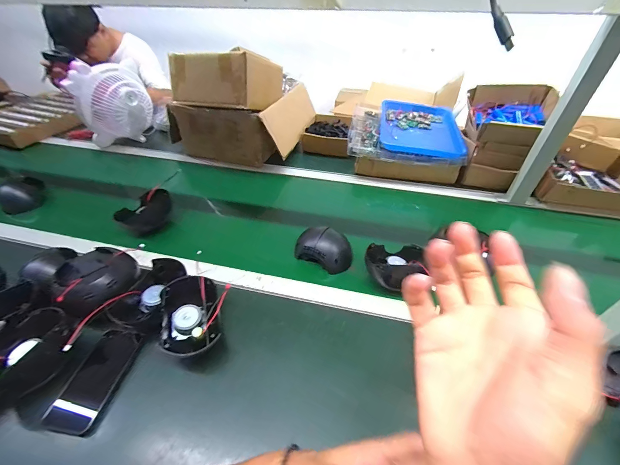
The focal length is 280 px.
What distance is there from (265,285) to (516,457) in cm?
47.5

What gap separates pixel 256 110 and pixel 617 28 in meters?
0.78

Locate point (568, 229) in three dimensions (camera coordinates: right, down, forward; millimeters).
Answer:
(845, -10, 909)

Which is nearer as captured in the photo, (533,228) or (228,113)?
(228,113)

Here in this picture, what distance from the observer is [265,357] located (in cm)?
52.1

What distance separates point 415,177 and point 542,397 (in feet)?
2.66

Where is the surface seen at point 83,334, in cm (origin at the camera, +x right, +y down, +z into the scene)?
(-33.8, 15.3, 41.5)

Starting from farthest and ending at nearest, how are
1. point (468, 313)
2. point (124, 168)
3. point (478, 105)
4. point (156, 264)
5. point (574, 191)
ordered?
point (124, 168)
point (478, 105)
point (574, 191)
point (156, 264)
point (468, 313)

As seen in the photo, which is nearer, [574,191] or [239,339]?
[239,339]

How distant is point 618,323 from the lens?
1.357 ft

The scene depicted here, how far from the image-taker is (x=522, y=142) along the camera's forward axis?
0.73 metres

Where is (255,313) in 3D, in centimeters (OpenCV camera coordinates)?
(-10.0, 14.9, 51.5)

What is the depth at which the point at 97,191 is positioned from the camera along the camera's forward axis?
3.340ft

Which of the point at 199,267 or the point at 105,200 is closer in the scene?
the point at 199,267

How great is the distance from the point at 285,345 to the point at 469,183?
72.3 cm

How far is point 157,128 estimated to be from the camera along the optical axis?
1.12 meters

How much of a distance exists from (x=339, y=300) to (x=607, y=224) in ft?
2.93

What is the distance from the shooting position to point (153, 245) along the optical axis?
77.1cm

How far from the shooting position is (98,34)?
115.2cm

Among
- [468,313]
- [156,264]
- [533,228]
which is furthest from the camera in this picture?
[533,228]

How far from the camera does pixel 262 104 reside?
810 mm

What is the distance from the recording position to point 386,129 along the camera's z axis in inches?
36.04

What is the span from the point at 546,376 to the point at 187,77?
992 mm
